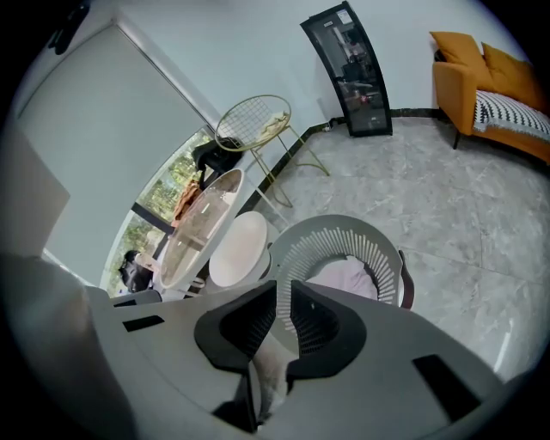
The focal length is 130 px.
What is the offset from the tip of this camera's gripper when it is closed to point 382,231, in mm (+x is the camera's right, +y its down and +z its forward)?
(449, -1, 366)

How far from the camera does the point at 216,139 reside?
29.10 inches

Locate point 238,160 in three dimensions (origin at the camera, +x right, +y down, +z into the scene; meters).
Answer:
(-0.327, -0.465, 0.936)

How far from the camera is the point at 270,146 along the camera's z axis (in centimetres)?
114.1

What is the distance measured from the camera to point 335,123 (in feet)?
4.198

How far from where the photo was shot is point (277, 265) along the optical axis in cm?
39.1

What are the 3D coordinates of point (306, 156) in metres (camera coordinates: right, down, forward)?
(0.259, -0.623, 1.199)

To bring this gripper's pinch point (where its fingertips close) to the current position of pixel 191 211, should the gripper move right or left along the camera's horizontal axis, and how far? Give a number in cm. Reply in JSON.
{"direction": "left", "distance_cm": 54.4}

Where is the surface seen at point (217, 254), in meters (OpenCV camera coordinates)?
(-0.372, 0.210, 0.716)

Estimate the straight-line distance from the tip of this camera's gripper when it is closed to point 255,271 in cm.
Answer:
44.6

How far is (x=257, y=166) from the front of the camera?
3.581 feet

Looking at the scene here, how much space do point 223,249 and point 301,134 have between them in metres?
1.489

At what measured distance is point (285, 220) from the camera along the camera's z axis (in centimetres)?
82.6

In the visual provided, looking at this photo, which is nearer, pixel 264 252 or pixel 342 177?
pixel 264 252

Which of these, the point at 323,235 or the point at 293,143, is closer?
the point at 323,235

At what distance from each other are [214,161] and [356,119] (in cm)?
118.1

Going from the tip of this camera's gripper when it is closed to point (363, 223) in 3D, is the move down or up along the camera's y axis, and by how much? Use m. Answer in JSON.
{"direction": "up", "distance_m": 0.043}

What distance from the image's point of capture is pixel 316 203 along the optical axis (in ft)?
2.558

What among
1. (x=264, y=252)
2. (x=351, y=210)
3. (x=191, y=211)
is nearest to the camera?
(x=264, y=252)

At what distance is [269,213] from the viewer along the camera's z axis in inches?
38.70

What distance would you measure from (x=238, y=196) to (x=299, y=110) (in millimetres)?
1566

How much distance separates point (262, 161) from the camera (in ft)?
3.569

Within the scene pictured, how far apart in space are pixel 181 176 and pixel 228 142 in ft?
1.875

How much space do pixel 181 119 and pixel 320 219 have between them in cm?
125.0

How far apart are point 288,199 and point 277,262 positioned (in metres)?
0.613

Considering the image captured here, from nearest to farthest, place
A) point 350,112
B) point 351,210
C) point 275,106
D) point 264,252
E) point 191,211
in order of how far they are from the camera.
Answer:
point 264,252, point 351,210, point 191,211, point 350,112, point 275,106

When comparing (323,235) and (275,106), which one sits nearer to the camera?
(323,235)
